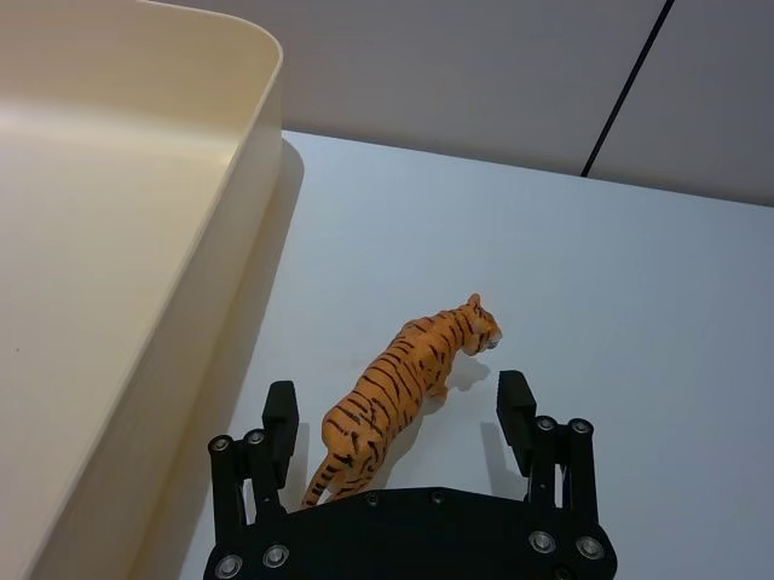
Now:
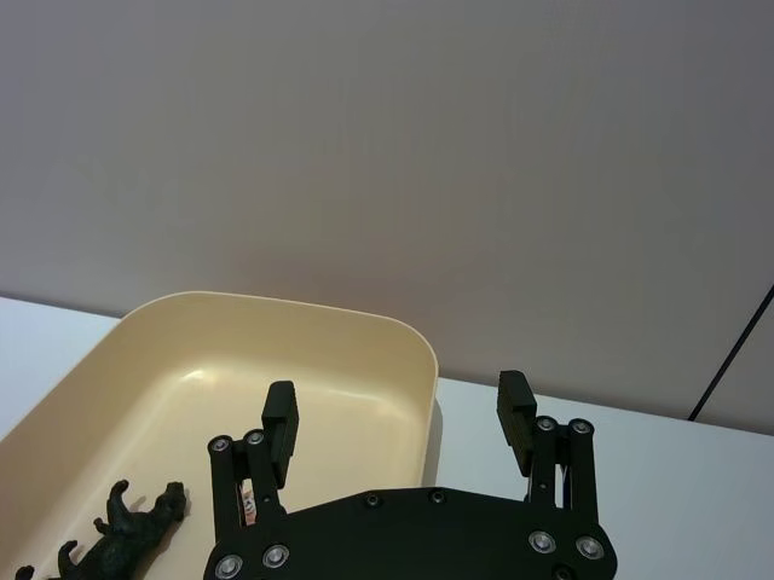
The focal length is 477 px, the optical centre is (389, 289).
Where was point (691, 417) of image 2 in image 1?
[584, 172]
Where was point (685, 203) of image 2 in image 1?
out of view
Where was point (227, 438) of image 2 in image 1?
on the gripper
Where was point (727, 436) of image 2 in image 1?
[615, 186]
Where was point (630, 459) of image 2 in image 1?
[517, 204]
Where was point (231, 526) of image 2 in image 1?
on the gripper
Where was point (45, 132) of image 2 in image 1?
out of view
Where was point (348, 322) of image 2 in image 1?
[173, 26]
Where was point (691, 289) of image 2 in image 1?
out of view
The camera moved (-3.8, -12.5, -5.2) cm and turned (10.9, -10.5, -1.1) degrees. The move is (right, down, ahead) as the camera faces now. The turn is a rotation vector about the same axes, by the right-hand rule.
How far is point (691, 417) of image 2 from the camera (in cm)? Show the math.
In image 1: (584, 172)
Lens distortion: small
With the camera's turn undone = (584, 172) rotated by (-10.9, 10.5, 1.1) degrees = (690, 263)
Shift in y = 263 - 417 = -154 px
Pixels from centre = 263 - 289 = -26 px
Depth = (focal length · move down - pixels from centre · move ahead) / shift = (477 · (-12.5) - (-26) · (-5.2)) / (-154) = (-5962.5 - 135.2) / (-154) = -6097.7 / (-154) = 39.6 cm
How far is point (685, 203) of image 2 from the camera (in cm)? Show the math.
In image 1: out of view, so can't triangulate
Depth by eye ≈ 29.3 cm
